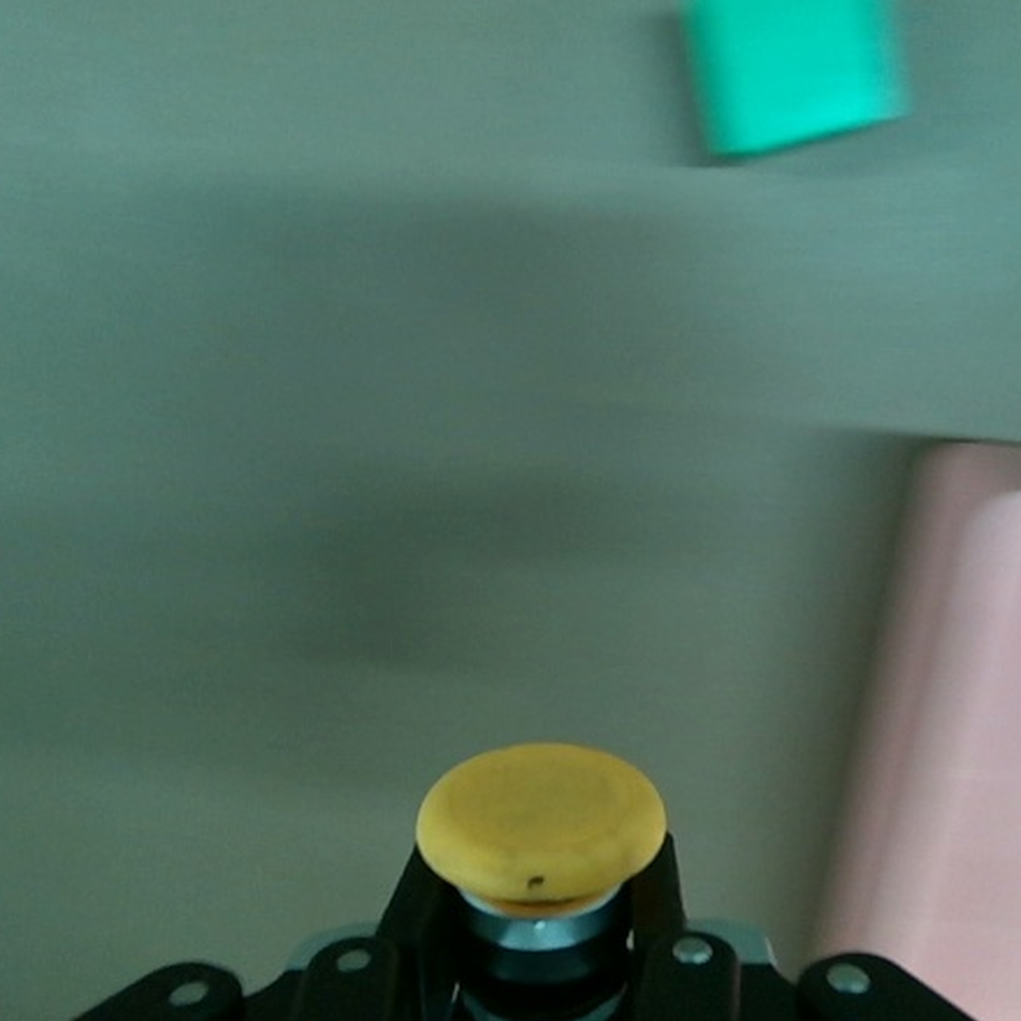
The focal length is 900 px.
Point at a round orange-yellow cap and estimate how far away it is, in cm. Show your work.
Position in the image: (541, 824)
Edges: (416, 830), (667, 830)
Apparent size = 667 - 416 = 251 px
Real size ~ 4.0 cm
Distance = focal length * real size / apparent size = 900 * 4.0 / 251 = 14.3 cm
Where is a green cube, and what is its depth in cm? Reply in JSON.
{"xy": [794, 68], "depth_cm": 25.9}
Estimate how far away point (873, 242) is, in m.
0.318
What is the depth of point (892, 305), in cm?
32.5
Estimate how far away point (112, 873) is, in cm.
45.6
